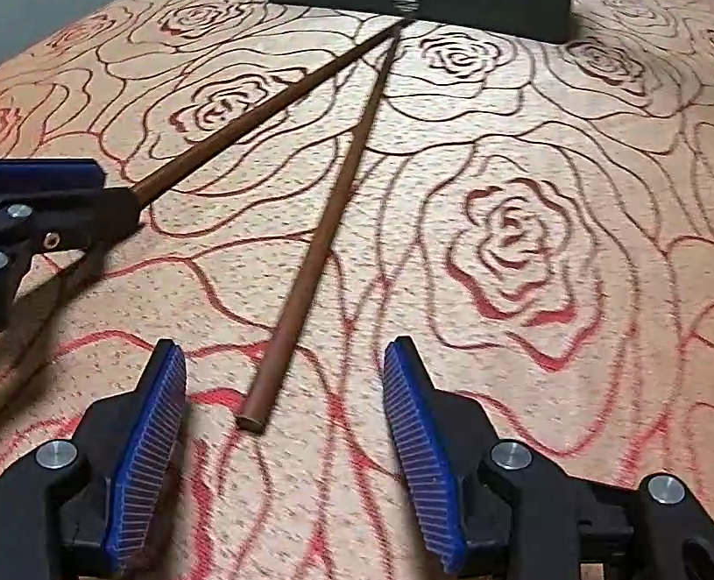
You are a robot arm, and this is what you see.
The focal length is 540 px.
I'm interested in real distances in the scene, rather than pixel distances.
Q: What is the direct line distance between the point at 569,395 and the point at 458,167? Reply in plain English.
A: Just about 10.0 centimeters.
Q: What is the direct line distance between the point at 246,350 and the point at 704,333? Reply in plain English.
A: Just about 13.9 centimeters.
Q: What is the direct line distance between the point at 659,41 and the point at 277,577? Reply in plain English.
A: Just about 38.4 centimeters.
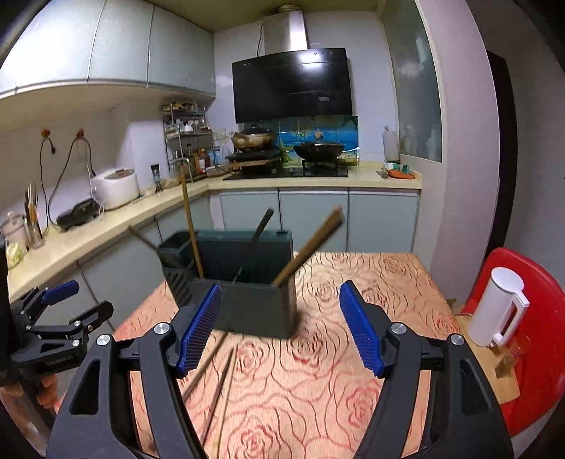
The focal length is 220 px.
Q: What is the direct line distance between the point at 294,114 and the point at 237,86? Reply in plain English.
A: Just about 49.5 centimeters.
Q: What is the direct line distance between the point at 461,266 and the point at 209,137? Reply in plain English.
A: Just about 189.2 centimeters.
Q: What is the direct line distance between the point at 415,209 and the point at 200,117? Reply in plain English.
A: Just about 164.0 centimeters.
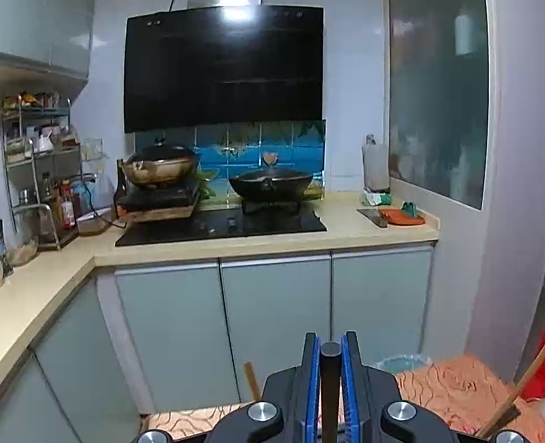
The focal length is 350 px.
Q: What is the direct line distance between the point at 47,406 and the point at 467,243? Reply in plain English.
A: Just about 125.2 centimeters.
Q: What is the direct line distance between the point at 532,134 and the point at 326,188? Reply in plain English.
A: Just about 98.7 centimeters.
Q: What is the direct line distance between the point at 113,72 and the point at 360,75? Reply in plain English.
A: Just about 114.2 centimeters.
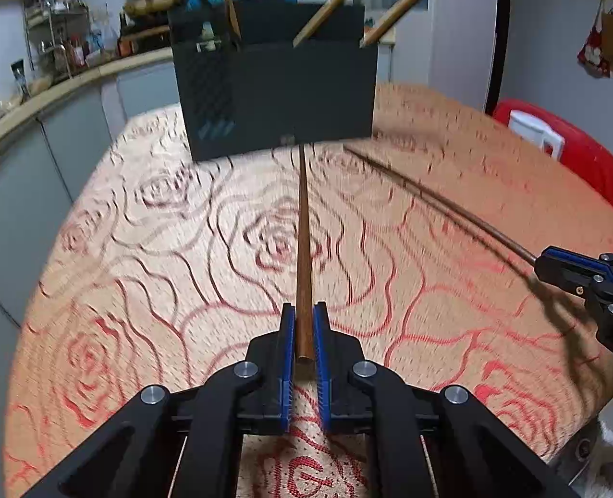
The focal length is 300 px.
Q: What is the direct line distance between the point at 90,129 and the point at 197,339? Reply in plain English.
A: Just about 105.6 centimeters.
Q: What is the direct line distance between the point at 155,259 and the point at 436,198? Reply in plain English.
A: Just about 22.2 centimeters.
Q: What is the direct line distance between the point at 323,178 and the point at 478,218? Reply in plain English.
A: Just about 13.6 centimeters.
